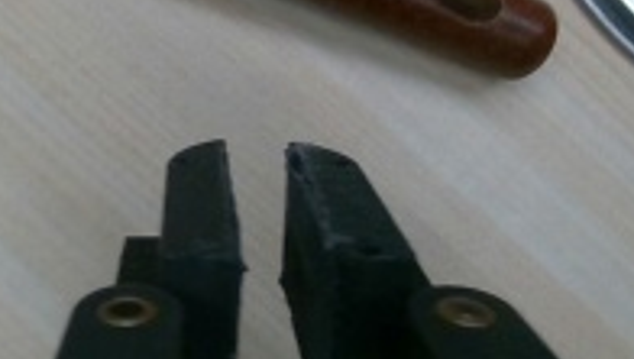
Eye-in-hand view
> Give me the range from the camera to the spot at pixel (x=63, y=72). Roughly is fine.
roughly 14 cm
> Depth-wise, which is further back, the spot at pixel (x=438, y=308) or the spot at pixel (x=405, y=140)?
the spot at pixel (x=405, y=140)
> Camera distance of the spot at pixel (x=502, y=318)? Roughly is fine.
roughly 7 cm
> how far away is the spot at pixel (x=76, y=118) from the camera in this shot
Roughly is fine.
roughly 14 cm
